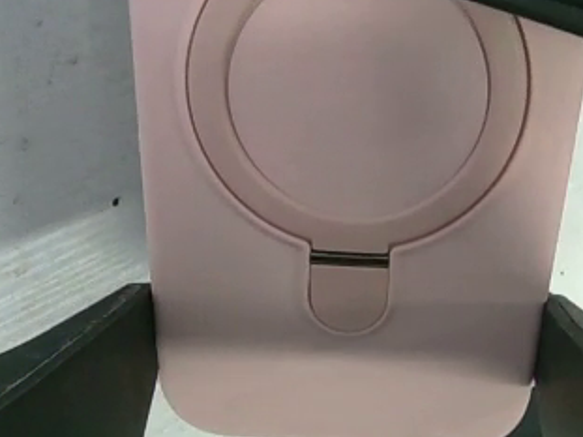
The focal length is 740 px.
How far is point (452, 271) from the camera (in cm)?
13.0
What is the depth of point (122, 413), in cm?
12.5
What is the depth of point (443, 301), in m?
0.133
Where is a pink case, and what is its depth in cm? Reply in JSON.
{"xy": [358, 132], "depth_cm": 11.9}
